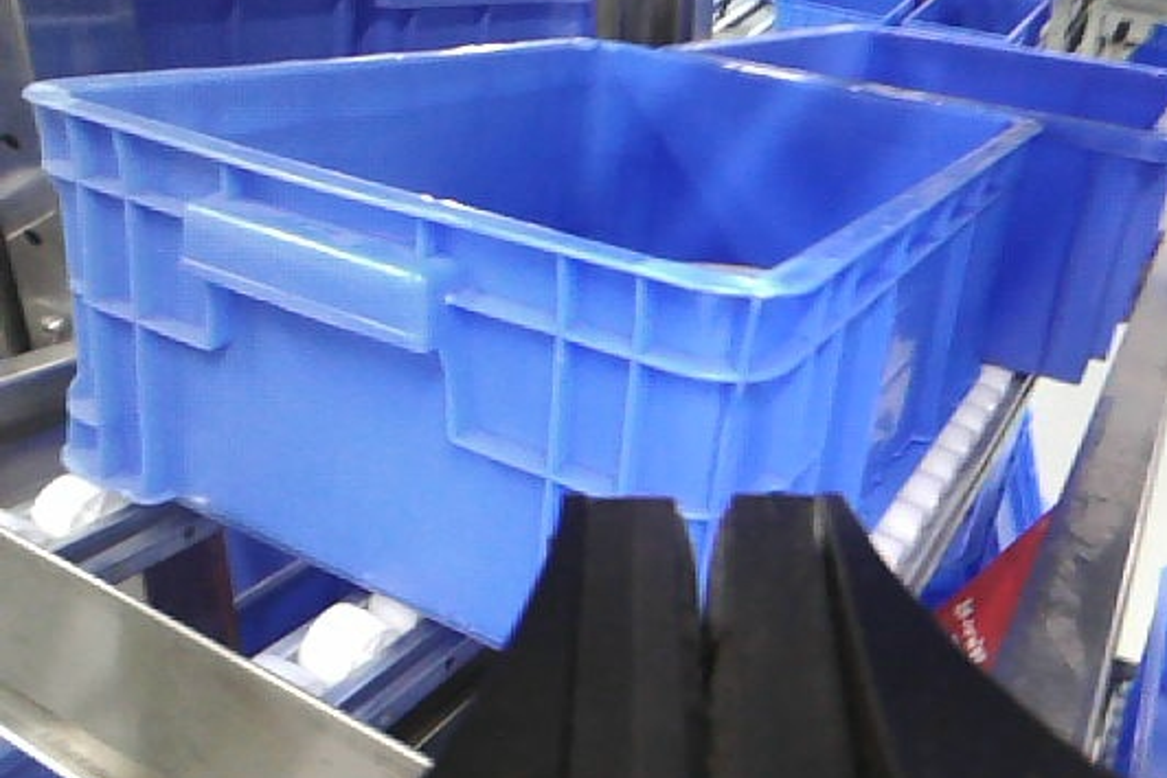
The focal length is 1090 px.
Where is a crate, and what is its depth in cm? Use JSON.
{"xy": [494, 281], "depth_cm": 35.1}
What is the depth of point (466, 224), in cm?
34.0
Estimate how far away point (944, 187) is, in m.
0.46
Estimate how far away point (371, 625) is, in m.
0.42
